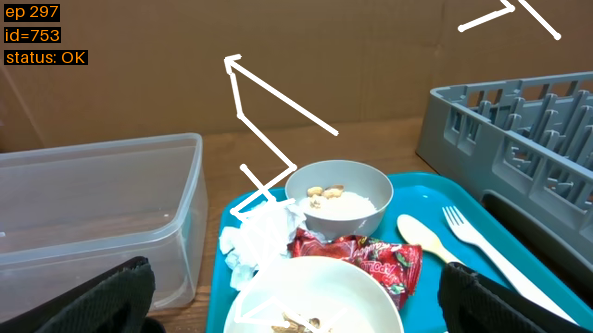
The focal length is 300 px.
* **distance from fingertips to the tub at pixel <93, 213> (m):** 0.384
